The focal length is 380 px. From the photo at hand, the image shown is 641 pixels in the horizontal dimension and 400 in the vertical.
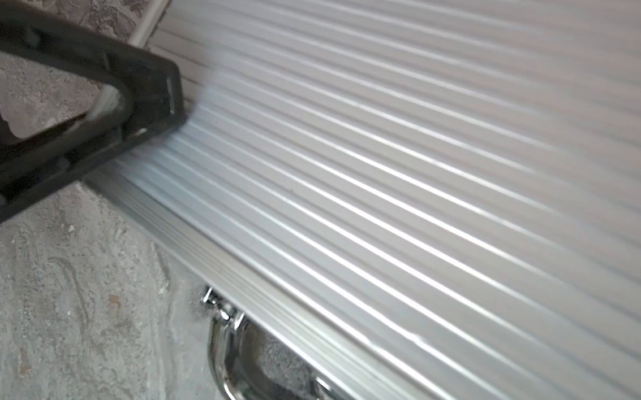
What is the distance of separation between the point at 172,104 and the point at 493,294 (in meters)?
0.087

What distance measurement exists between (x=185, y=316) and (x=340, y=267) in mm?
102

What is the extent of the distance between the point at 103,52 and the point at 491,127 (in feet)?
0.299

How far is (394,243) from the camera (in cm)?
8.1

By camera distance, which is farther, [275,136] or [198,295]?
[198,295]

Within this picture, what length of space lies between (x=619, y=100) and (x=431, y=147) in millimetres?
34

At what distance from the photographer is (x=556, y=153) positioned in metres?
0.077

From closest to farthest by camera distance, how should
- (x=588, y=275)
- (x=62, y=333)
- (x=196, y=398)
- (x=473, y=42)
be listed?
(x=588, y=275), (x=473, y=42), (x=196, y=398), (x=62, y=333)

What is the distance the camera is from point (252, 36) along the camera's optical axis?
11.0 cm

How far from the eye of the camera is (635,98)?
7.6 cm

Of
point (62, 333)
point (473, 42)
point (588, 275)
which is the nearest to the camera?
point (588, 275)

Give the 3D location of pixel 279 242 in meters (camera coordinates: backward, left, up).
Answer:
(-0.088, 0.010, -0.009)

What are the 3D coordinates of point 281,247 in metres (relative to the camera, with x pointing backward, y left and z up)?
(-0.087, 0.009, -0.010)

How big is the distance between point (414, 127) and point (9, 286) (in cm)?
23.1

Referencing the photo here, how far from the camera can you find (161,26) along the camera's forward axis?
12.2 centimetres

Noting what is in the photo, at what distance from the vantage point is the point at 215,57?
0.364 ft

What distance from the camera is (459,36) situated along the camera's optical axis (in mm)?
92

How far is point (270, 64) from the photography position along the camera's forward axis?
104 mm

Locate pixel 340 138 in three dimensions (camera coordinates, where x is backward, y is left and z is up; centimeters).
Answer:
(-9.2, -0.4, 1.3)

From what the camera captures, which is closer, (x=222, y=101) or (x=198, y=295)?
(x=222, y=101)

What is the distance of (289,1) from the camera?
0.361ft

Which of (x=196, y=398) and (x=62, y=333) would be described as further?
(x=62, y=333)

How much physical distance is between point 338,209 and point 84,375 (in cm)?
15.7
